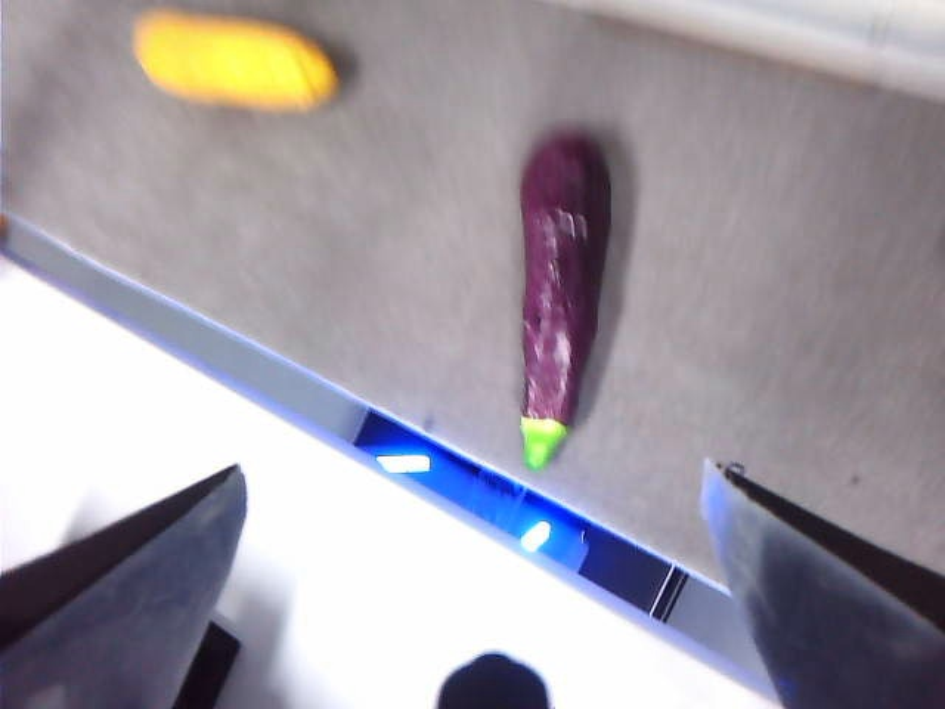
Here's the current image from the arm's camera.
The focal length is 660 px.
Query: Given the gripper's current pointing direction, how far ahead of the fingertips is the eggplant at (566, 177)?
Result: 20.5 cm.
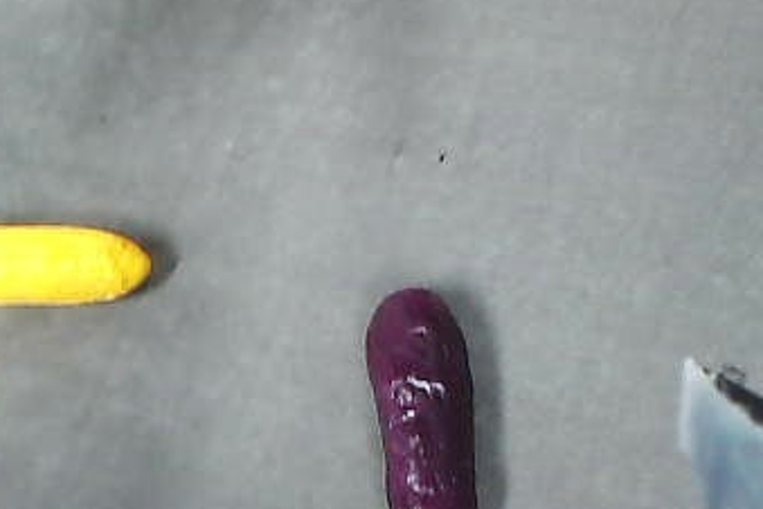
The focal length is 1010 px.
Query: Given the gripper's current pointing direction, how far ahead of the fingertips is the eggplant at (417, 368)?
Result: 25.8 cm.
